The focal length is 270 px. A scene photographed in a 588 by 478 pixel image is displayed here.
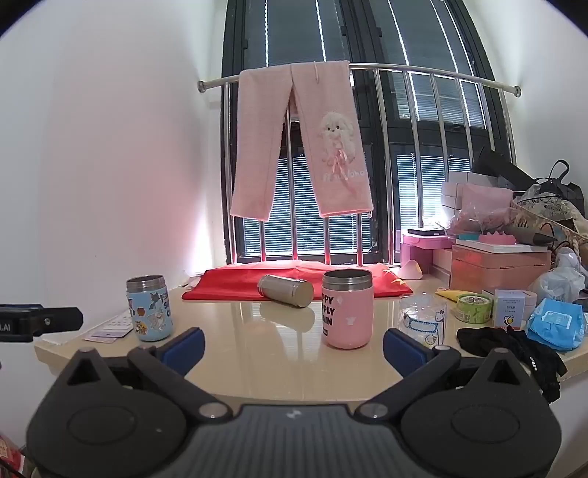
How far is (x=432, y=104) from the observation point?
3.188 feet

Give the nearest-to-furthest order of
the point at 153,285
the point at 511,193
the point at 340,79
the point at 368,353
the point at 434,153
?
the point at 368,353, the point at 153,285, the point at 511,193, the point at 340,79, the point at 434,153

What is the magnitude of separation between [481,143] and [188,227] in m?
1.338

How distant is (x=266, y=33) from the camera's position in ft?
3.554

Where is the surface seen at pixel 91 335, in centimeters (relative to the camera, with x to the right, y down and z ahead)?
(-44.7, 15.6, 45.6)

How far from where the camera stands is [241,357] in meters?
0.406

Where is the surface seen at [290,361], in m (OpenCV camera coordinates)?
(-0.009, 0.146, 0.388)

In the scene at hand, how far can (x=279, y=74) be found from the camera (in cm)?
94.6

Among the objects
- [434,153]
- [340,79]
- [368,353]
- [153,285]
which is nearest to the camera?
[368,353]

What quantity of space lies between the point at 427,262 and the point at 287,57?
46.09 inches

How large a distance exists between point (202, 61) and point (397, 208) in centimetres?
116.7

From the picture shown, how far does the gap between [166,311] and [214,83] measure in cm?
107.7

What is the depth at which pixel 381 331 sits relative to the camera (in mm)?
471

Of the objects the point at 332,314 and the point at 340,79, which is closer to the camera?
the point at 332,314

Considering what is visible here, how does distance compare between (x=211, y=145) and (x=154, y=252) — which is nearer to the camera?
(x=154, y=252)

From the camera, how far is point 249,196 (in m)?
1.004

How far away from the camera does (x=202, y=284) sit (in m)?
0.849

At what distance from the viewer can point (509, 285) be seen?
0.494 m

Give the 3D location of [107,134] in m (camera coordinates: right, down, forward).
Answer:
(-0.497, -0.338, 0.529)

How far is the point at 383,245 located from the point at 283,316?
0.690m

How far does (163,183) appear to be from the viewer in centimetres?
83.6

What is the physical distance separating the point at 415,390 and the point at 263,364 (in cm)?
35.1

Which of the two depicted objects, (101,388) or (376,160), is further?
(376,160)
